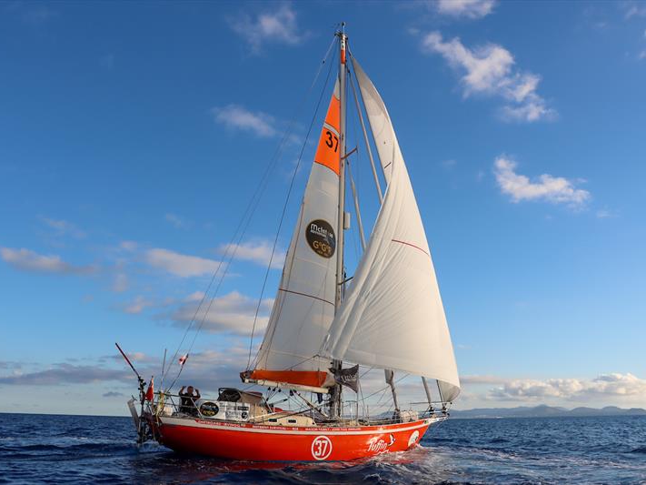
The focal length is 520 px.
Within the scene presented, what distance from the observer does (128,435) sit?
1658 inches

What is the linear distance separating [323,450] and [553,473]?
361 inches

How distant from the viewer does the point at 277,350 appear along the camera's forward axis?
22.4 metres

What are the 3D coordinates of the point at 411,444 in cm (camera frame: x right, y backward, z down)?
(408, -2377, 931)

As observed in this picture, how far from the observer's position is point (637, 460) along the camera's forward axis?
24622 mm

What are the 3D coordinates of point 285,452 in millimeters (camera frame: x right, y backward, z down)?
(-1357, -18869, 7679)

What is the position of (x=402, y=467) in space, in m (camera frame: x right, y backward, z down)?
(3.05, -19.64, 8.56)

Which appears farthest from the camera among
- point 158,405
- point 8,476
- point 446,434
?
point 446,434

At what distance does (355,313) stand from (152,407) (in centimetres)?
847

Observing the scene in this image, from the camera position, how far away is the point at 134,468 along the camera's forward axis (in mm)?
18497

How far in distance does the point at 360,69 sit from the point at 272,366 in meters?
14.8

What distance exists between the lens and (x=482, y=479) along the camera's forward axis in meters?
18.5

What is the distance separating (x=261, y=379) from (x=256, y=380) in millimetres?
194

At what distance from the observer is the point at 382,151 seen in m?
24.2

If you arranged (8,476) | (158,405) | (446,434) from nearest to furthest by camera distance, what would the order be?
(8,476)
(158,405)
(446,434)

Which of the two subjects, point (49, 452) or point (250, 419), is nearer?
point (250, 419)

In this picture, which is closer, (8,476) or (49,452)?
(8,476)

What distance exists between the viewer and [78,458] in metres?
21.9

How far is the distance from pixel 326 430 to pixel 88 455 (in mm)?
11328

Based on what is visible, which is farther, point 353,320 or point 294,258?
point 294,258

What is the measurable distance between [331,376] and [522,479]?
27.5ft

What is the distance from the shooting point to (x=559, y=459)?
25581mm

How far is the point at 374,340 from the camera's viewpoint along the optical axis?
19613mm
